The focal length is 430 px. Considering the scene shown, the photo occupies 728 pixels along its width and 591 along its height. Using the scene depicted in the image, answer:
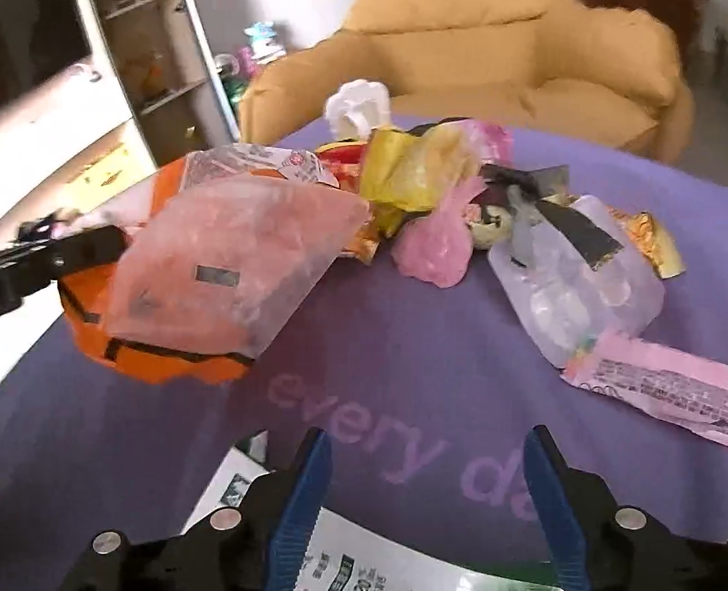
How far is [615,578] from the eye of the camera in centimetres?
5.3

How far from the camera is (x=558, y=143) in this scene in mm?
332

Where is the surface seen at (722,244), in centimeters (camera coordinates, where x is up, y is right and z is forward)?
(3.9, 22.9, 20.3)

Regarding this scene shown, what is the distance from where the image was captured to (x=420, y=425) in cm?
17.7

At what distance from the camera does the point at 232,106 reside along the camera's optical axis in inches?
70.55

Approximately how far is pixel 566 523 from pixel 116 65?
207.2 centimetres

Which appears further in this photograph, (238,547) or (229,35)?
(229,35)

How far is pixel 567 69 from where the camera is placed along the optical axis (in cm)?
59.3

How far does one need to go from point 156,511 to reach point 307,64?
70.9cm

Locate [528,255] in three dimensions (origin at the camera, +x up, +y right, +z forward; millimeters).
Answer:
(20, 78, 193)

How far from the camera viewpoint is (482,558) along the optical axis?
127 millimetres

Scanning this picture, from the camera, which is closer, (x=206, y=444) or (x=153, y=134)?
(x=206, y=444)

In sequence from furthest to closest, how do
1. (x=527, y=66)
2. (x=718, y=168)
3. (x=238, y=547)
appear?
(x=718, y=168)
(x=527, y=66)
(x=238, y=547)

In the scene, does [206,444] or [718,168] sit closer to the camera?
[206,444]

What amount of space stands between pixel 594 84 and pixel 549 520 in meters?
0.64

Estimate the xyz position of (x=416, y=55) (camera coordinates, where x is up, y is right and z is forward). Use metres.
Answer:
(0.547, 0.100, 0.853)

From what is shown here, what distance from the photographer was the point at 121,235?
0.640 ft

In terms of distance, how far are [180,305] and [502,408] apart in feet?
0.44

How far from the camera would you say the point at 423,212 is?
25.1 centimetres

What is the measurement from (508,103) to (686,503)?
0.62 m

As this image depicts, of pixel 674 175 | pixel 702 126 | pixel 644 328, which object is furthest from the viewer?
pixel 702 126

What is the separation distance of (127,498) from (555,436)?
0.706 ft

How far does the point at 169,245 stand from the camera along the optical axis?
0.13 metres
